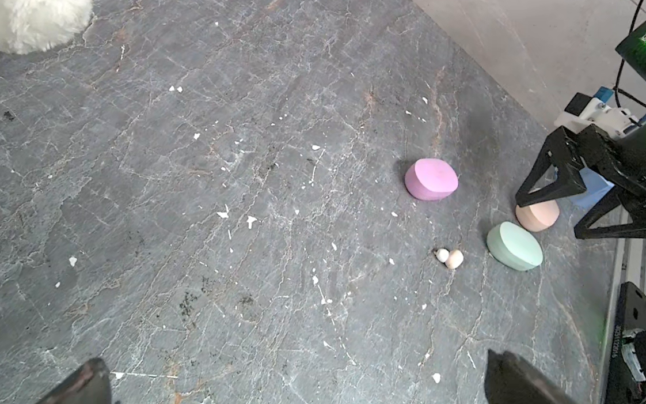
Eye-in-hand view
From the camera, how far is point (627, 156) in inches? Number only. 15
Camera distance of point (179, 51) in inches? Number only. 15
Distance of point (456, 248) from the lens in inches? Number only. 17
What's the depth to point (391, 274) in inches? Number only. 15
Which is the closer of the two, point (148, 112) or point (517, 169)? point (148, 112)
